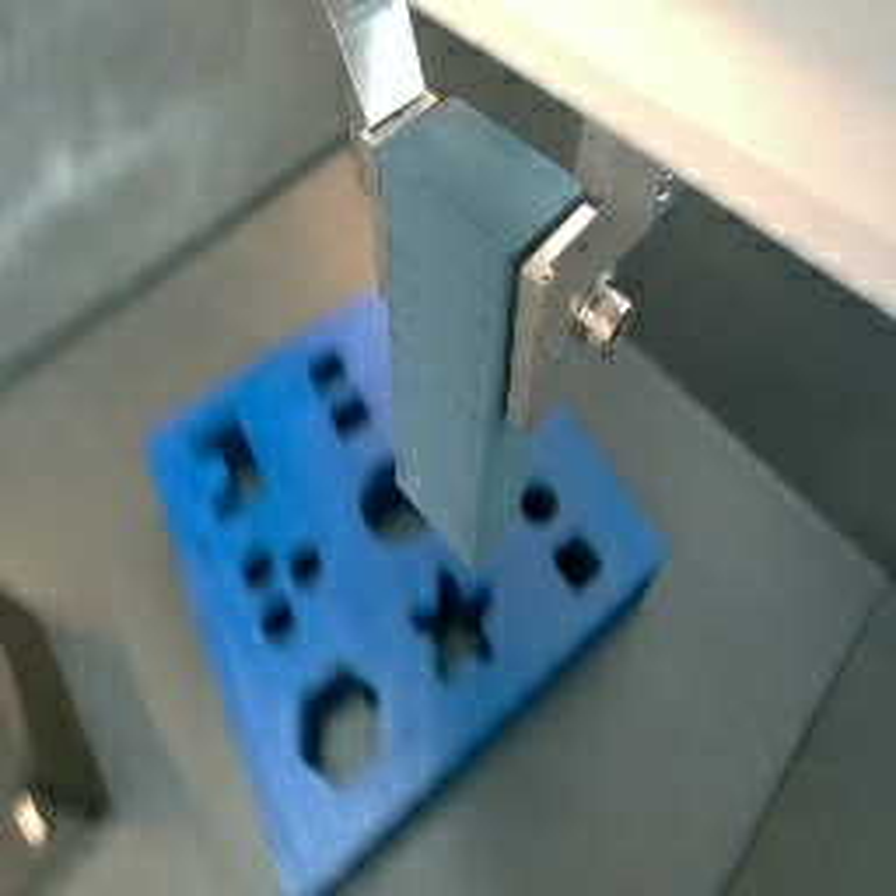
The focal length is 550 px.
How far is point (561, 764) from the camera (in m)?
0.301
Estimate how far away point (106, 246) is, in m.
0.458
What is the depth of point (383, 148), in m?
0.115
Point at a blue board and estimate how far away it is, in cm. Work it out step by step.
Position in the image: (316, 593)
Edges: (196, 404), (495, 728)
Span in pixels = √((495 - 196)² + (728 - 404)²) = 441 px
Actual span ≈ 23.7 cm
Distance from the camera = focal length × actual span / span in pixels = 550 × 23.7 / 441 = 29.6 cm
